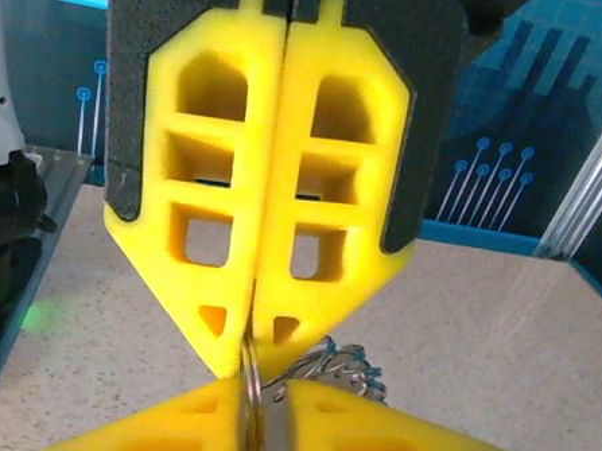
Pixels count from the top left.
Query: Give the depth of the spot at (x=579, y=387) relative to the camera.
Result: 57.1 centimeters
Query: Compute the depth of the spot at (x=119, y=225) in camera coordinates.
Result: 8.1 centimeters
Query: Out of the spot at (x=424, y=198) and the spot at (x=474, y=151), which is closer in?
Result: the spot at (x=424, y=198)
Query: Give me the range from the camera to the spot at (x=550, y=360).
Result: 59.8 centimeters
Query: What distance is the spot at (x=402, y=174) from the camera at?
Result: 8.3 centimeters
